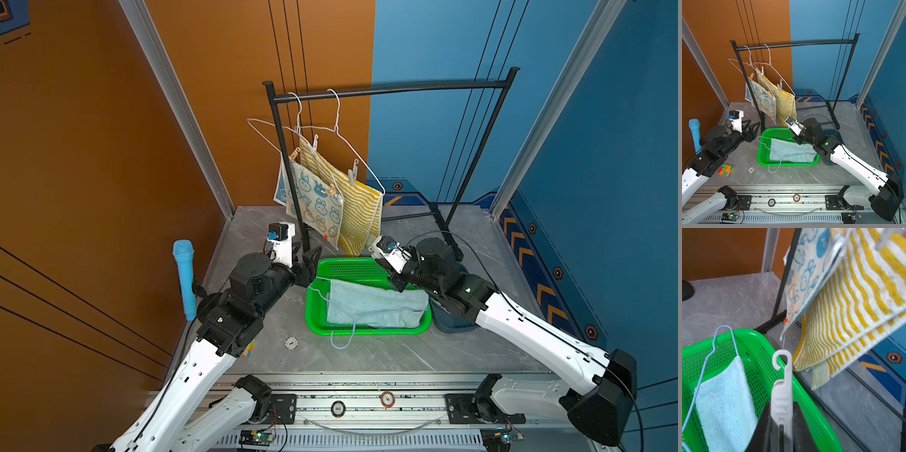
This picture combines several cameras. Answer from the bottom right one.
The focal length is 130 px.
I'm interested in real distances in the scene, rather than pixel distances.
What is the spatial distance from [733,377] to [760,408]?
114 millimetres

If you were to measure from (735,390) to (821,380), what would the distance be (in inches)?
8.13

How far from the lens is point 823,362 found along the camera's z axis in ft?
1.055

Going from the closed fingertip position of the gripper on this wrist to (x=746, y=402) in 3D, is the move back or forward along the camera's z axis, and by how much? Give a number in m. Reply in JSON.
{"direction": "forward", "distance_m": 0.137}

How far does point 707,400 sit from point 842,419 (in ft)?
1.245

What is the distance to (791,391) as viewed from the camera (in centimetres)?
7.7

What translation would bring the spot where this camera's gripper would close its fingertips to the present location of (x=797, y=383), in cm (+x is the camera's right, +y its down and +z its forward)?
(1.5, 4.6, 20.8)

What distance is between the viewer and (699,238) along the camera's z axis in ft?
1.487

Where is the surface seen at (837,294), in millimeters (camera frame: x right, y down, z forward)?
(85, -84, 256)

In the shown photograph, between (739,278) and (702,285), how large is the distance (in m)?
0.176

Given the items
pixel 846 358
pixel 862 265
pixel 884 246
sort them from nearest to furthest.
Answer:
1. pixel 884 246
2. pixel 862 265
3. pixel 846 358

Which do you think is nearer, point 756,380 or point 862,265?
point 862,265

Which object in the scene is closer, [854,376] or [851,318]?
[851,318]

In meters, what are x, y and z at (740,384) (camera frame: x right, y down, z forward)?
(-0.111, 0.087, 0.252)

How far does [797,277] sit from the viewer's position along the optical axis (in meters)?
0.344

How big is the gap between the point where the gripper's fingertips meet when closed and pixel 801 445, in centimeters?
3.7

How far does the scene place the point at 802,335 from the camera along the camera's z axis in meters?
0.522

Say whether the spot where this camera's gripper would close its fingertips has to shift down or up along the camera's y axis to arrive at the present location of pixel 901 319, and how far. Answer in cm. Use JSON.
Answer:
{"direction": "up", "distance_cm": 7.1}

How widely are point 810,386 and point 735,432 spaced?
0.812 feet

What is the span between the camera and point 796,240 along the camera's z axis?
302mm

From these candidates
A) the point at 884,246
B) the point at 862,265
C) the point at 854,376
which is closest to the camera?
the point at 884,246

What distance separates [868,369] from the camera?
0.569 metres

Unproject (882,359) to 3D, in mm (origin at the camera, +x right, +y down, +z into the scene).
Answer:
(337, 70, 520)

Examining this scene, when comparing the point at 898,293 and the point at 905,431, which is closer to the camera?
the point at 898,293

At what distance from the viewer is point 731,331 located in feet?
1.016

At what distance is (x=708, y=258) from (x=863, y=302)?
2.124ft

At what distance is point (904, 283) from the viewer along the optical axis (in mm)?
148
